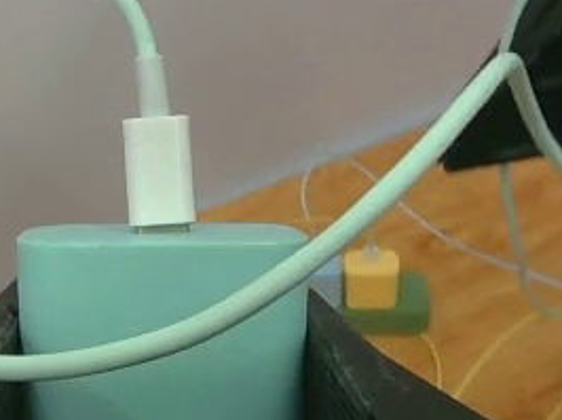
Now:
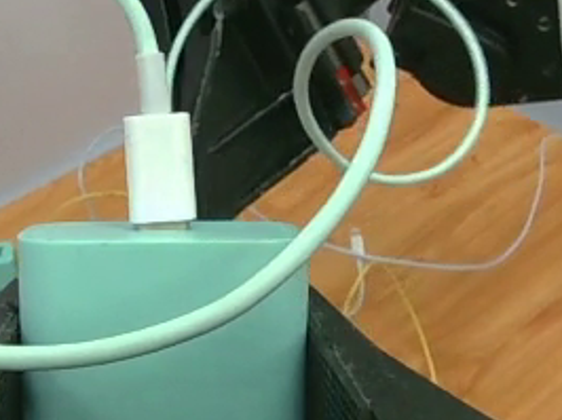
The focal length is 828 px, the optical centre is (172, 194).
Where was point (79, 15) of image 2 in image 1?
[325, 18]
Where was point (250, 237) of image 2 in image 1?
moved
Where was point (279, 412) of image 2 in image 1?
moved
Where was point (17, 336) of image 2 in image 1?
on the gripper
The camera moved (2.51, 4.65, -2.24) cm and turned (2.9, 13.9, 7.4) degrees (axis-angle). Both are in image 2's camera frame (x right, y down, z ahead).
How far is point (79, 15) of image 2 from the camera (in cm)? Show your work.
In image 1: (325, 18)
Lens distortion: small
Corrected for the turn = (325, 18) rotated by (-2.9, -13.9, -7.4) degrees = (102, 58)
Disparity in y = 58 − 15 = 43 px
Pixels from centre = 58 − 194 = -136 px
Depth = (focal length × move down − pixels from centre × move ahead) ÷ disparity = (828 × 4.65 − (-136) × (-2.24)) ÷ 43 = (3850.2 − 304.64) ÷ 43 = 3545.56 ÷ 43 = 82.5 cm
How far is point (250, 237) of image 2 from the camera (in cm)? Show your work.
In image 1: it moved, so can't triangulate
Depth by eye ≈ 11.3 cm
